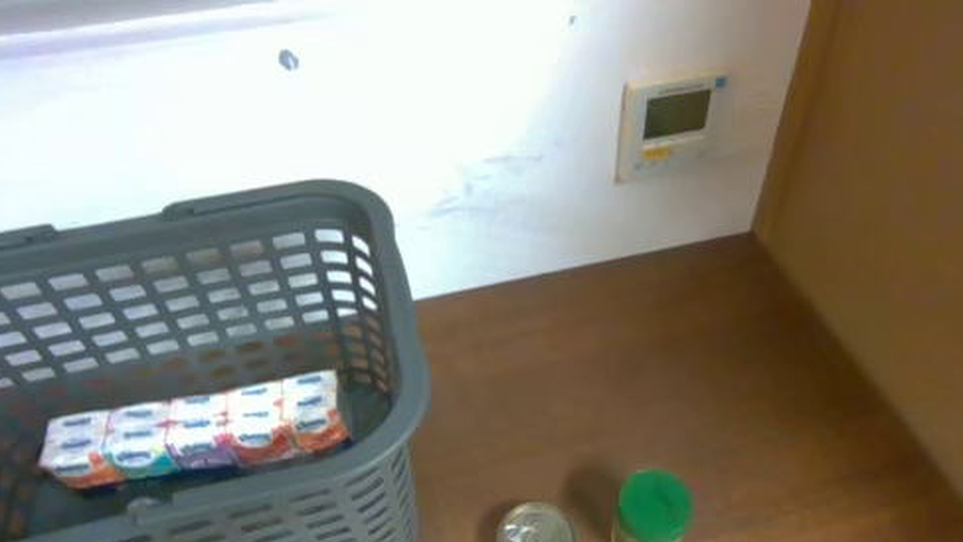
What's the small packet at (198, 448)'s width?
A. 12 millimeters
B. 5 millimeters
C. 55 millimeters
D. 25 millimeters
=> C.
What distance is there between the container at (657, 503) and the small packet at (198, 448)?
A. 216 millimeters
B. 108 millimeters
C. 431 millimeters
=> C.
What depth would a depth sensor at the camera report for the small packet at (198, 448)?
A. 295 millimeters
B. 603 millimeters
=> B.
